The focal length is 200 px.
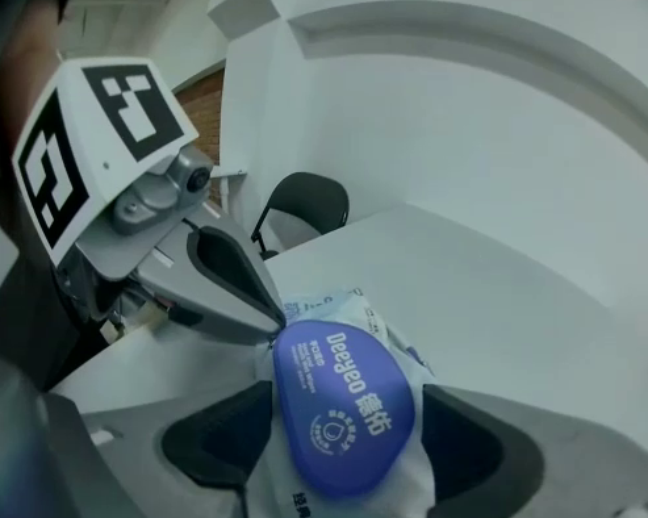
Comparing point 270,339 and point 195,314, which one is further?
point 270,339

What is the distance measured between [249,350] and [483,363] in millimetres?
221

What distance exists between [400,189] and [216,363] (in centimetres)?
77.7

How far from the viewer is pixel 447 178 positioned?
600 millimetres

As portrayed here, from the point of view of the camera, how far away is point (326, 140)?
2.706 feet

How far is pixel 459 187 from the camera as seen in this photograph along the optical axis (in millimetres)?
586

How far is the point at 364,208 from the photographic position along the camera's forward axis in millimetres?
836

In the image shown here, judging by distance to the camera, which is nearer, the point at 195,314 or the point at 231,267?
the point at 195,314

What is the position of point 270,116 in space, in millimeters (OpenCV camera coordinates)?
(-238, -609, 764)

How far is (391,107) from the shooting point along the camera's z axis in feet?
2.046

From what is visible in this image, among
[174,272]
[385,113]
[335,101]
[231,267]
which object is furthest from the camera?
[335,101]

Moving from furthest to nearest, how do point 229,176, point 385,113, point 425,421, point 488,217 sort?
point 229,176 → point 385,113 → point 488,217 → point 425,421

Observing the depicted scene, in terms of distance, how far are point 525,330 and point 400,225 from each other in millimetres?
343

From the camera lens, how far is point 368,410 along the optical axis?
8.0 cm

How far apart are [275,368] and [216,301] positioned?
0.051 metres

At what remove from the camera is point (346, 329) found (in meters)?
0.114

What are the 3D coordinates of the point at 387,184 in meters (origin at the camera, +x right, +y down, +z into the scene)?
(0.242, -0.298, 0.744)

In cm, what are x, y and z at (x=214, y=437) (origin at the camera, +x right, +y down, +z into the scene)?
(-3.4, 5.0, 4.1)

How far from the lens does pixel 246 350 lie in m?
0.144

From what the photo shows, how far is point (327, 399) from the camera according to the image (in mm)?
92

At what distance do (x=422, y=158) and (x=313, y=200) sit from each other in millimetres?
419

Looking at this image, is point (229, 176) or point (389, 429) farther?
point (229, 176)

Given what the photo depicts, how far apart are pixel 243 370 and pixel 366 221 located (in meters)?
0.391
